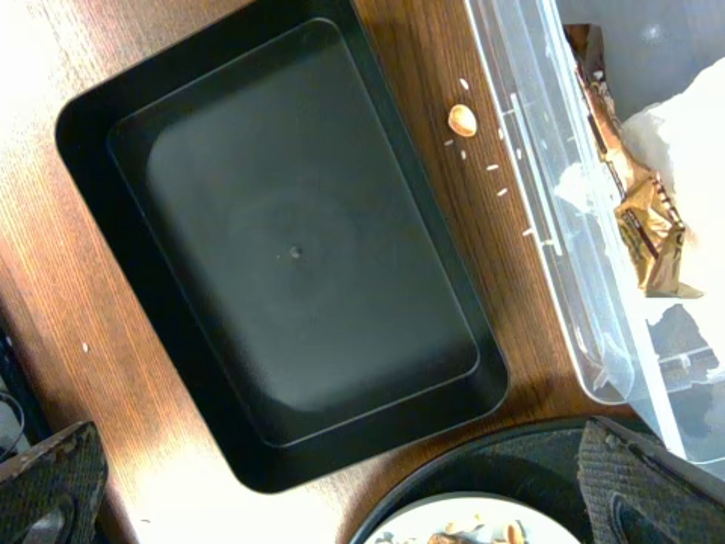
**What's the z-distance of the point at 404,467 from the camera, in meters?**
About 0.353 metres.

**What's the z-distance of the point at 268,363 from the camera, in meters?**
About 0.340 metres.

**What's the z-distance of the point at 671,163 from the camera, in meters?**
About 0.286 metres.

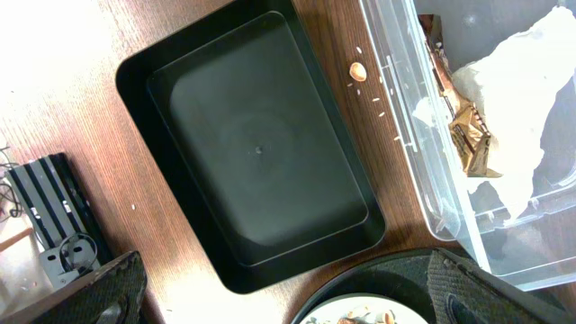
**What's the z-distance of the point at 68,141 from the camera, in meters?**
About 0.337 metres.

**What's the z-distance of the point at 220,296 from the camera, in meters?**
About 0.365 metres.

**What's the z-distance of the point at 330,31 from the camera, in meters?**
About 0.297 metres.

